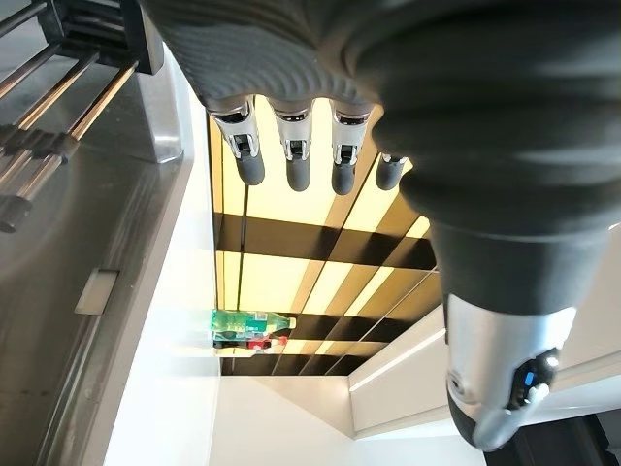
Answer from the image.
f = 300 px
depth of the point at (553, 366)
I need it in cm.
about 7.3 centimeters

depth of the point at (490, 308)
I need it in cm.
about 6.9 centimeters

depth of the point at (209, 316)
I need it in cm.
about 82.0 centimeters

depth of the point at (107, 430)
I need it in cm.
about 23.5 centimeters

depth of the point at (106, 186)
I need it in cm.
about 37.6 centimeters

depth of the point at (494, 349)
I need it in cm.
about 7.4 centimeters

